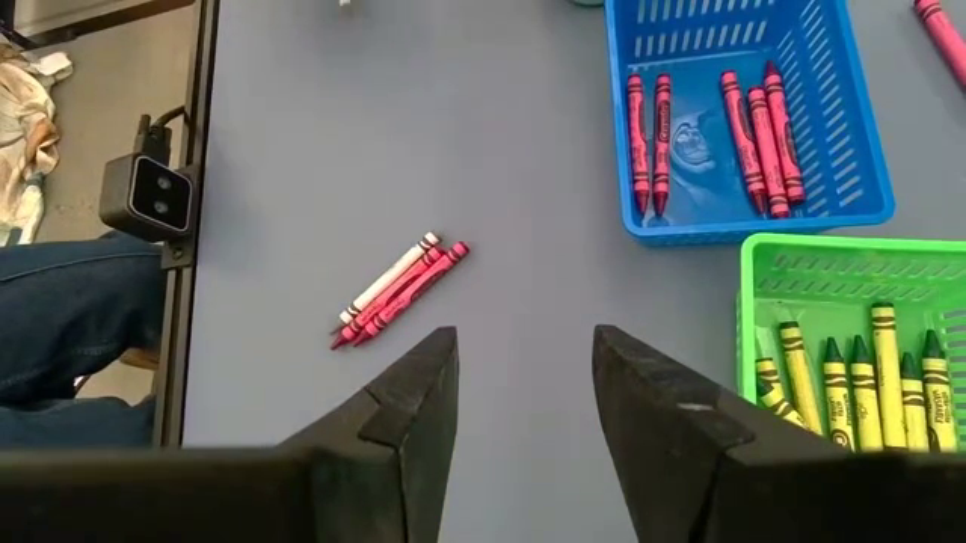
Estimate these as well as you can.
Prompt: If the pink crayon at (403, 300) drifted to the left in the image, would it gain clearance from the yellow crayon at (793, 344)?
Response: Yes

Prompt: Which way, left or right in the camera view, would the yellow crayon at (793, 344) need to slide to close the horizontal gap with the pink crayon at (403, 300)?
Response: Left

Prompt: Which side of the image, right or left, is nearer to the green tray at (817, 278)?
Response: Right

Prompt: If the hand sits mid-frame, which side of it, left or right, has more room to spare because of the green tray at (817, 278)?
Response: Left

